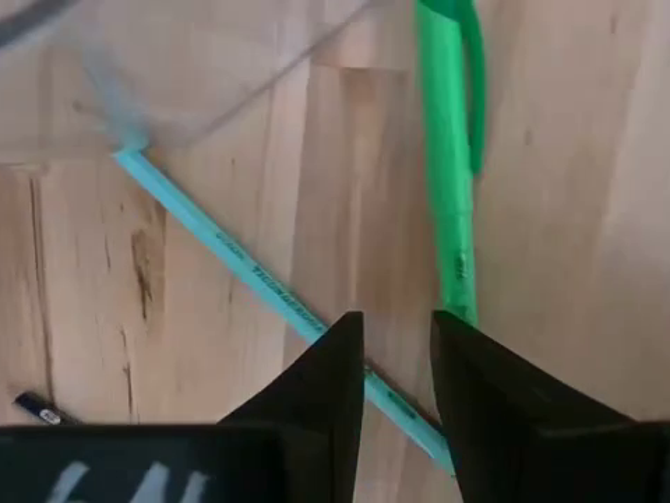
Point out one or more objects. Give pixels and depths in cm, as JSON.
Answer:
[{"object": "green pen", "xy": [448, 155], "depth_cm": 12.3}, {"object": "pale teal pencil", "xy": [254, 273], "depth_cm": 14.6}]

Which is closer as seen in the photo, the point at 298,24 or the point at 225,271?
the point at 298,24

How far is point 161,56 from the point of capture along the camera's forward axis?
14.4 centimetres

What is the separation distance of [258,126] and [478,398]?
10.4 centimetres

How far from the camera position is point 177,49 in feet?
0.467

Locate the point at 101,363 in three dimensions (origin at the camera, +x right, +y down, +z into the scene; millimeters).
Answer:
(-86, 42, 172)

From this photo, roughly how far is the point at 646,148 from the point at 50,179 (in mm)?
188

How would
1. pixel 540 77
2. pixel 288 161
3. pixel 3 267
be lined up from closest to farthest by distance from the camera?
pixel 540 77 → pixel 288 161 → pixel 3 267

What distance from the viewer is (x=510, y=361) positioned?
0.077 metres

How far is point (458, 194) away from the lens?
0.124 m

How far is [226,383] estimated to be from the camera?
0.528 ft

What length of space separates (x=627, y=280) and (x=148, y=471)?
133mm

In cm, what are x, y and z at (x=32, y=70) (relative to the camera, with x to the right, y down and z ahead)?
(-10.1, -6.0, 15.5)

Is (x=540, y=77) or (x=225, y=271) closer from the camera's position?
(x=540, y=77)

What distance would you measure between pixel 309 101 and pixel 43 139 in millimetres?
95

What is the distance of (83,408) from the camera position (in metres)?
0.178

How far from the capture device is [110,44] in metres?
0.147

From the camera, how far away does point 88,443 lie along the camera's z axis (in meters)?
0.036
